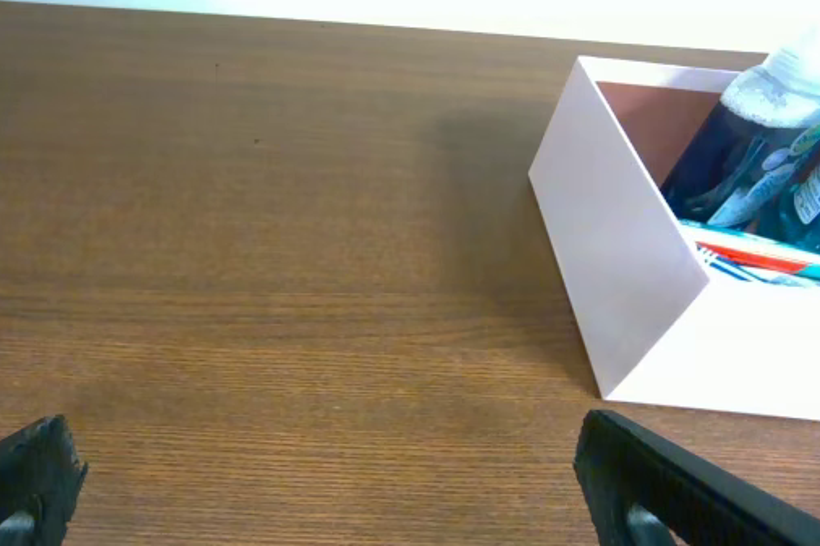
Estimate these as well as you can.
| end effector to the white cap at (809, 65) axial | 223 mm. |
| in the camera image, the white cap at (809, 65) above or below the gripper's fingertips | Above. |
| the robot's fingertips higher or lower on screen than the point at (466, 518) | Higher. |
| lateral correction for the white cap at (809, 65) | Right by 252 mm. |
